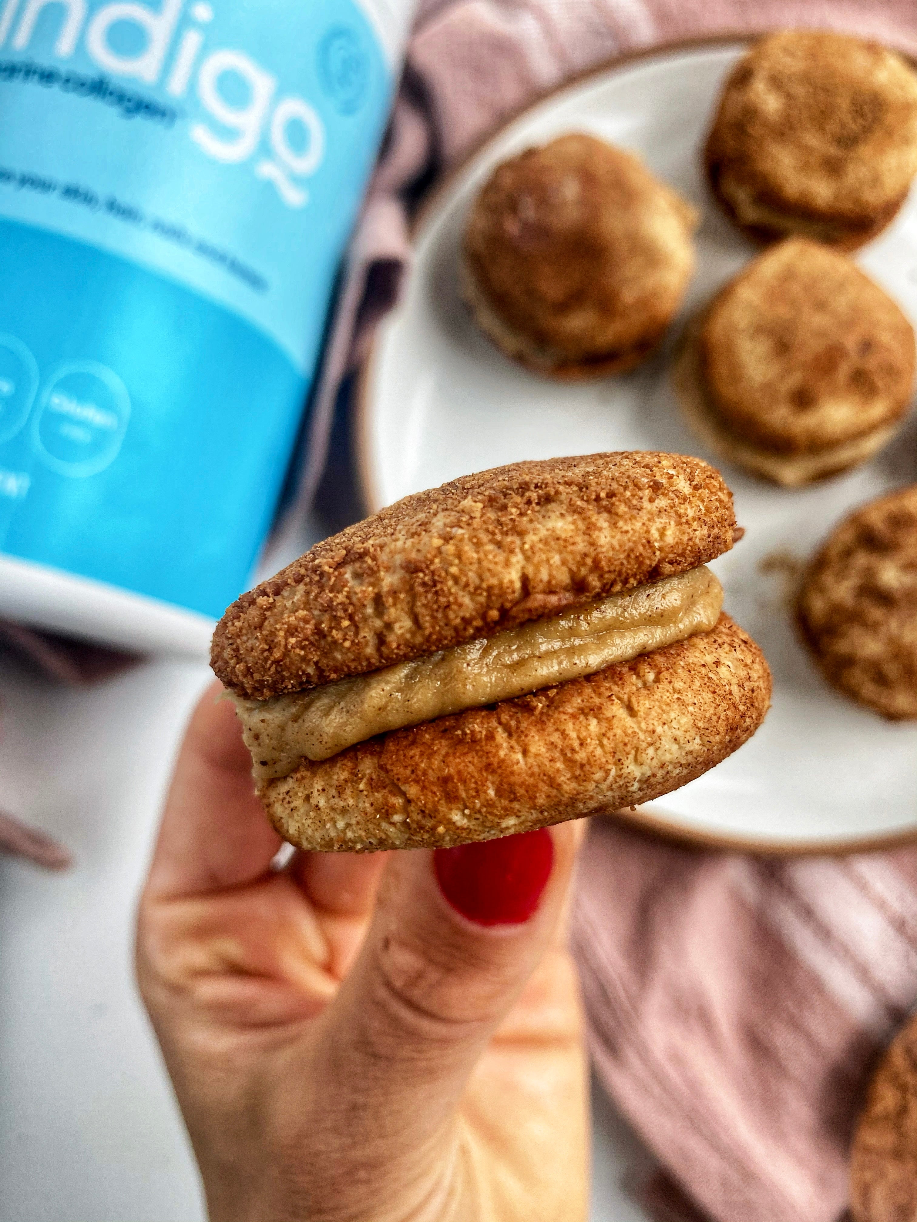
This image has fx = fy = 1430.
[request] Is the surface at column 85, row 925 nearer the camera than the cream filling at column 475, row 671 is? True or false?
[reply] False.
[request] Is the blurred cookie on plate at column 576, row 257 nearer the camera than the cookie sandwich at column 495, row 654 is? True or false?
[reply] False.
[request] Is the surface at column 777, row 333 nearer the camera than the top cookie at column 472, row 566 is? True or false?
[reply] False.
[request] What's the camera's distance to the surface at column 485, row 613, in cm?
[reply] Around 16.4 cm.
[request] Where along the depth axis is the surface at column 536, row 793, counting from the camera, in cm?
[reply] Around 16.3 cm.
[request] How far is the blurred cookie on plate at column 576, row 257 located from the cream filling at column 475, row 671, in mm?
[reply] Around 158 mm.
